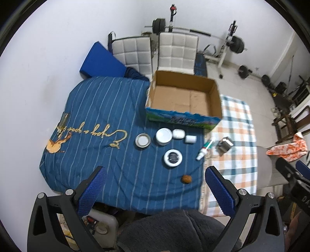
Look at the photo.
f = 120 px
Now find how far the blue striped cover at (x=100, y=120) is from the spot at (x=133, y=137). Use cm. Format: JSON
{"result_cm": 19.2}
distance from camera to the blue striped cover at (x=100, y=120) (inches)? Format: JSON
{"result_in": 21.5}
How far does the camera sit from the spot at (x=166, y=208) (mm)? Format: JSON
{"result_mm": 389}
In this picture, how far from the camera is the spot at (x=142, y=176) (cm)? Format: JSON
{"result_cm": 44.8}
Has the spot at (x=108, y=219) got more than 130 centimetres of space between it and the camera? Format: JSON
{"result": false}
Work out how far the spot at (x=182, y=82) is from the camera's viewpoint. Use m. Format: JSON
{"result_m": 0.594}
